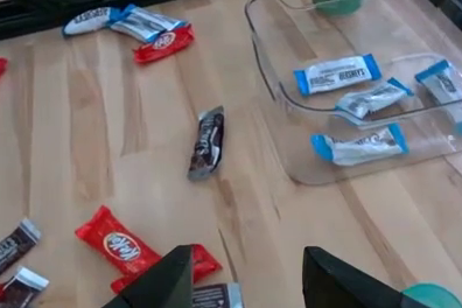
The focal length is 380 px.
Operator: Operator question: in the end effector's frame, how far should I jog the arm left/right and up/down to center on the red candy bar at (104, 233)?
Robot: Left 0.113 meters / down 0.085 meters.
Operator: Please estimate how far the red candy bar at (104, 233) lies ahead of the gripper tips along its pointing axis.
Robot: Approx. 0.204 meters.
